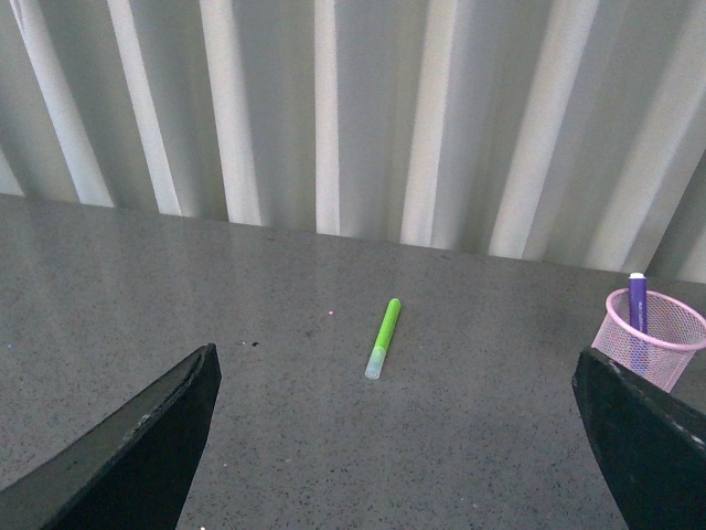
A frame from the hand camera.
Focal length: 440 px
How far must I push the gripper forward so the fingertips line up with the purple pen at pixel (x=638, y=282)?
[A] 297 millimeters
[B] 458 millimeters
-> A
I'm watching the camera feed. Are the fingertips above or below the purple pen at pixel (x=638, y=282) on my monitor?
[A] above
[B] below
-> B
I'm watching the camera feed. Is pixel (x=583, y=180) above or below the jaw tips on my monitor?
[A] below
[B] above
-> B
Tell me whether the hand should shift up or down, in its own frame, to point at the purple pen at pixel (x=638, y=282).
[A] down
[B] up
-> A
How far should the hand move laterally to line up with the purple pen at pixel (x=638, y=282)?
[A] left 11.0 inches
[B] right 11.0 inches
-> B
